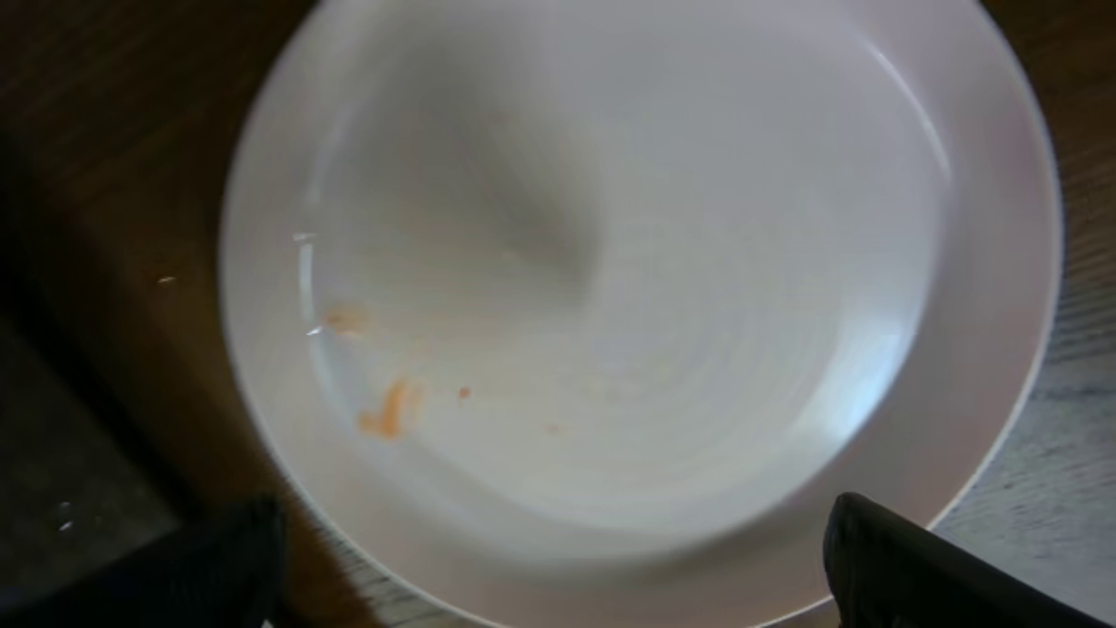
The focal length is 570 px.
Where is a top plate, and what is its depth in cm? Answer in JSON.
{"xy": [646, 262], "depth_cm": 15.1}
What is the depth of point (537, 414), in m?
0.168
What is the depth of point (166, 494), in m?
0.192
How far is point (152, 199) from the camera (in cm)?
15.7
